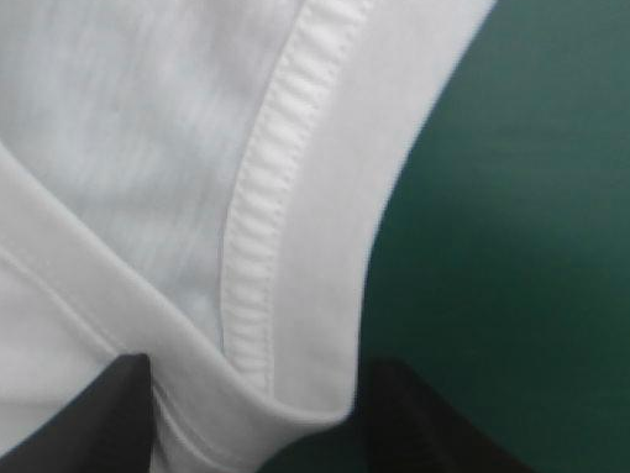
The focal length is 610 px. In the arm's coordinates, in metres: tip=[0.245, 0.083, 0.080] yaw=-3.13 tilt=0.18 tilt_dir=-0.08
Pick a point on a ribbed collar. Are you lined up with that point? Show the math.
Ribbed collar: pixel (274, 220)
Going straight down, the gripper lands at: (259, 400)
Gap right in the picture ≈ 0.001 m
Gap up in the picture ≈ 0.038 m
Picture right, in the arm's axes = (cos(yaw), sin(yaw)) = (cos(-3.13), sin(-3.13)) = (-1.000, -0.012)
Picture up, in the arm's axes = (-sin(yaw), cos(yaw)) = (0.012, -1.000)
Move = gap right × picture right + gap up × picture up = 0.001 × (-1.000, -0.012) + 0.038 × (0.012, -1.000) = (-0.001, -0.038) m
Goal = tip + move = (0.245, 0.083) + (-0.001, -0.038) = (0.244, 0.045) m
Length of the move = √((-0.001)² + (-0.038)²) = 0.038 m
Lined up (within 0.02 m)? 0.038 ≥ 0.02, so no
